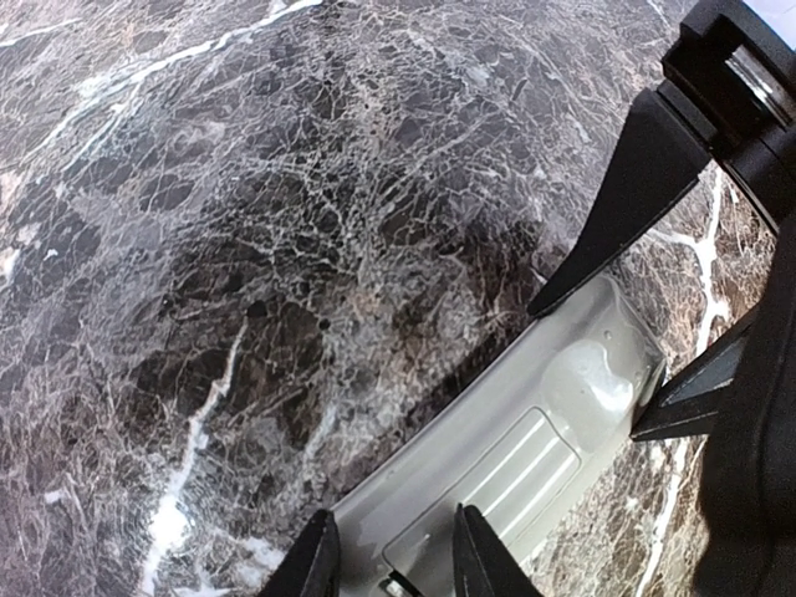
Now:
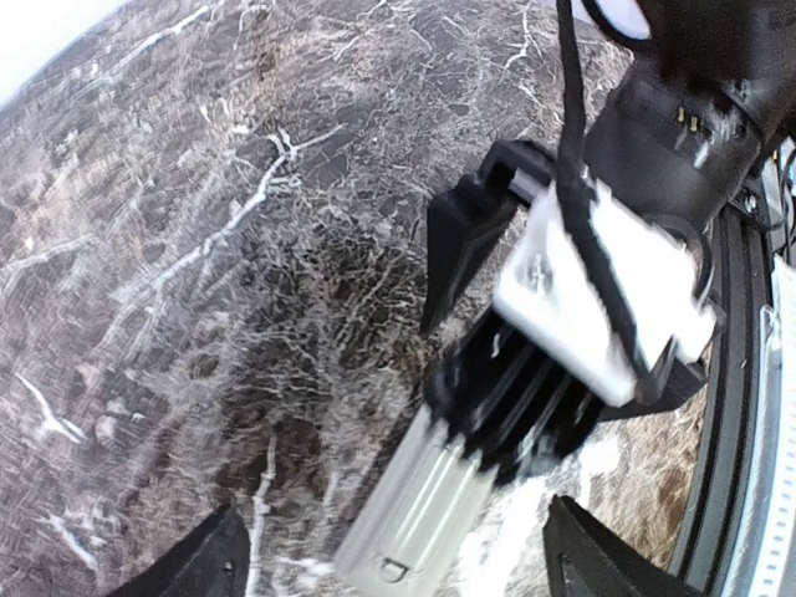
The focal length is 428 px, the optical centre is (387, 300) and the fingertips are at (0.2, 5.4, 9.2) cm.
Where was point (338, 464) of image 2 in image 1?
[344, 394]
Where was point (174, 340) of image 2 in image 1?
[137, 151]
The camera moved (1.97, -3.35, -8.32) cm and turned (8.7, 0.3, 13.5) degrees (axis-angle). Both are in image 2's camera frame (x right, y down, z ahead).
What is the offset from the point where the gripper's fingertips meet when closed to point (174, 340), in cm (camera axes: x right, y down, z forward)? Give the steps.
Same point in image 1: (137, 151)
Lens distortion: too large to triangulate
Estimated depth ≈ 21.8 cm
Right of the camera ≈ -11.9 cm
Down from the camera ≈ 2.2 cm
Offset = (right, down, depth) - fingertips = (-11.9, 2.2, 21.8) - (0.2, 5.4, 9.2) = (-12.1, -3.2, 12.6) cm
Between the fingers? no
